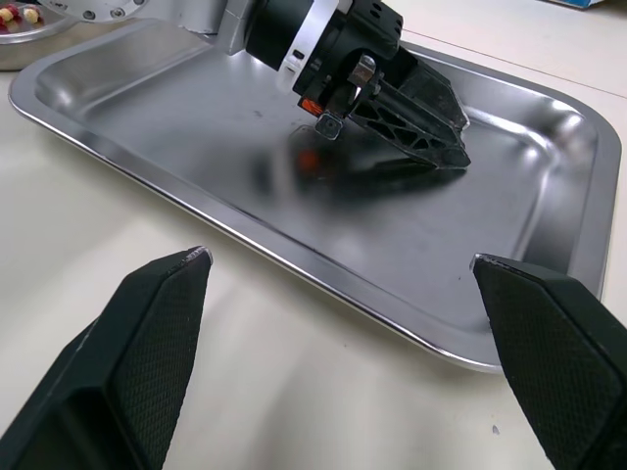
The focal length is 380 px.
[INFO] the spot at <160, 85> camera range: 261 mm.
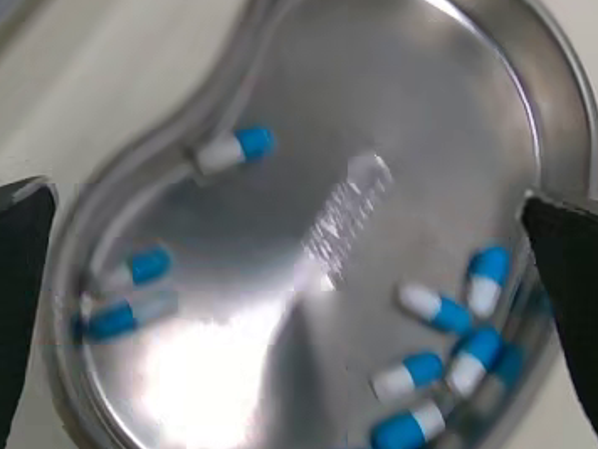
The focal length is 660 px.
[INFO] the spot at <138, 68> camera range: 173 mm.
